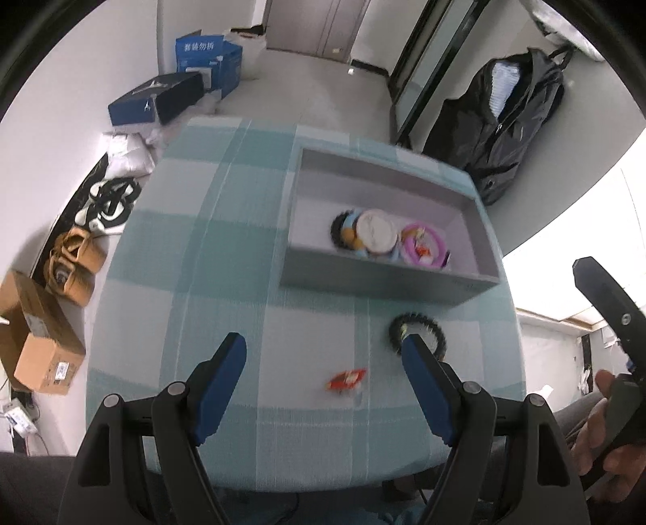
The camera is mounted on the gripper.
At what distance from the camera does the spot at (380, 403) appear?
6.8 inches
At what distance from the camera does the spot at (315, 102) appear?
44.8 inches
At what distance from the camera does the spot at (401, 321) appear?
7.8 inches
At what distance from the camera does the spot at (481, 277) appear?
6.7 inches
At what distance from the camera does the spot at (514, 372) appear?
8.2 inches
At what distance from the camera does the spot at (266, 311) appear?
7.2 inches
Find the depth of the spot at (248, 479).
4.9 inches
